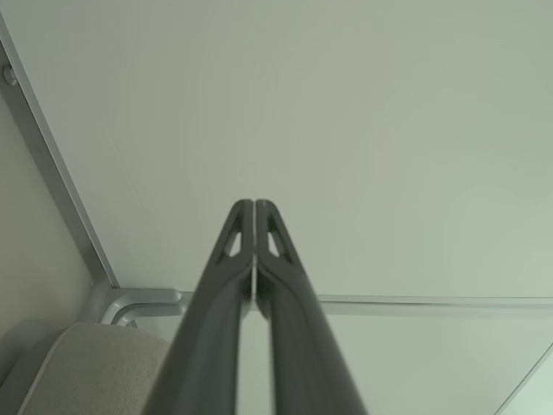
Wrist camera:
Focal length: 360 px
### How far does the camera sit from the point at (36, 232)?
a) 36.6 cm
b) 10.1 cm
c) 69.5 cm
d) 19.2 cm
c

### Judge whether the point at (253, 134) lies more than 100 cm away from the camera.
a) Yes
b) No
b

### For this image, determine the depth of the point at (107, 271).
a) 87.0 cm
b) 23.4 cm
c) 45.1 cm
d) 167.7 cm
a

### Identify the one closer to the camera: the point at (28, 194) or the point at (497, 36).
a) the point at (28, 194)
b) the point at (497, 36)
b

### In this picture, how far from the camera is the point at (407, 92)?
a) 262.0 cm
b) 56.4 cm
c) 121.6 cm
b

